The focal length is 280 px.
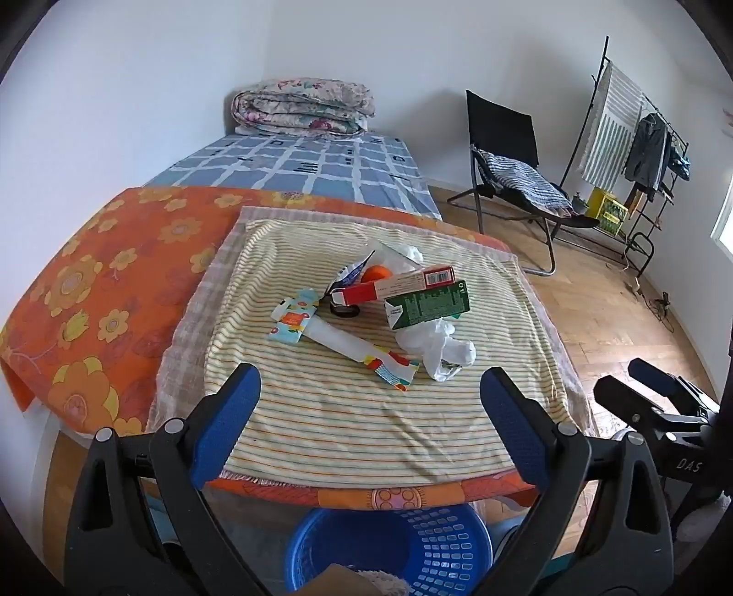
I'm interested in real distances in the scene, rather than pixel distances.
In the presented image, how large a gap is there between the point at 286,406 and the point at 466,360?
21.5 centimetres

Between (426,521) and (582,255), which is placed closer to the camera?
(426,521)

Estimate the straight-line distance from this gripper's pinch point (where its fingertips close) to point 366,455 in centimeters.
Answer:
18.9

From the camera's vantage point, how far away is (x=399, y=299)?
340 mm

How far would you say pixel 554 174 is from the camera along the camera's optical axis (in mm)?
1716

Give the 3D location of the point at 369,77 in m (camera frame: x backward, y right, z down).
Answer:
(-1.417, 0.007, -1.334)

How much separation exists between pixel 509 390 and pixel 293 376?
0.266 metres

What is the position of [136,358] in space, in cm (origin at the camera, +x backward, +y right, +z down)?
(-27.1, -30.5, 9.2)

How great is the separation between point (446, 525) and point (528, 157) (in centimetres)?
185.0

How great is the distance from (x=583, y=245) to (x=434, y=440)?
7.564 feet

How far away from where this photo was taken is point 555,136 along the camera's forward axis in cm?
153.2

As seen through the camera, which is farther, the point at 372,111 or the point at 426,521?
the point at 372,111

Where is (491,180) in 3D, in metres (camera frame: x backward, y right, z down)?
(-1.122, 0.559, -0.490)

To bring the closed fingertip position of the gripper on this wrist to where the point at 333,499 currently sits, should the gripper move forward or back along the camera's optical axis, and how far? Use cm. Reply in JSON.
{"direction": "forward", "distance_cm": 8.9}

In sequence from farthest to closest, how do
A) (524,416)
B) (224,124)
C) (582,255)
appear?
(582,255) → (224,124) → (524,416)

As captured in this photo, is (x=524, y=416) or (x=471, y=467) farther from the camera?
(x=471, y=467)

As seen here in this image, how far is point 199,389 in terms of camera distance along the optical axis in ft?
0.860

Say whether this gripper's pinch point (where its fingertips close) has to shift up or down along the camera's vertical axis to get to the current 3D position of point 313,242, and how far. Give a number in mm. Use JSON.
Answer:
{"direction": "up", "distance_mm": 118}

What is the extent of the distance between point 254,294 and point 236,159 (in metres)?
0.774

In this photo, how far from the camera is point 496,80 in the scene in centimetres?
135.6

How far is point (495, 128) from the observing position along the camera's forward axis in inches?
54.93

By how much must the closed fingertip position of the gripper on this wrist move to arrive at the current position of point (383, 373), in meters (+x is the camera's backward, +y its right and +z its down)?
(-0.196, 0.019, 0.066)

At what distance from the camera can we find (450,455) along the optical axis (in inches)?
10.66

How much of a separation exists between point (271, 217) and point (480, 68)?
5.852ft

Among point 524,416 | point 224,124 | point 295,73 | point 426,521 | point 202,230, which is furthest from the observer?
point 295,73

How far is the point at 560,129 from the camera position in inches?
58.84

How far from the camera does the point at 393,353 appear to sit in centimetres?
34.9
